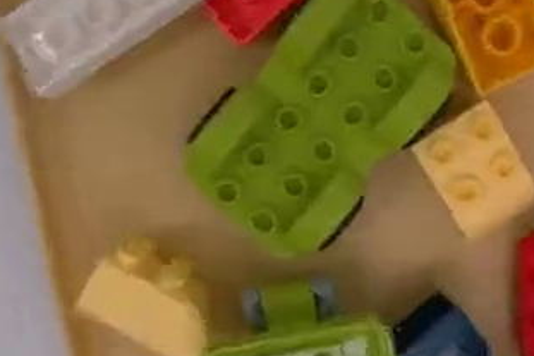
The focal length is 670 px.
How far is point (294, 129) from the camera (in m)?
0.230
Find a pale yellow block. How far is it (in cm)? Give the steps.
Pixel: (471, 160)
Endpoints: (448, 122), (507, 219)
Span in the image = √((507 - 448)² + (219 - 122)²) = 114 px
Real span ≈ 4.2 cm
Depth = focal length × real span / span in the image = 670 × 4.2 / 114 = 24.7 cm
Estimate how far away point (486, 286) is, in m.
0.267
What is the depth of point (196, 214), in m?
0.255
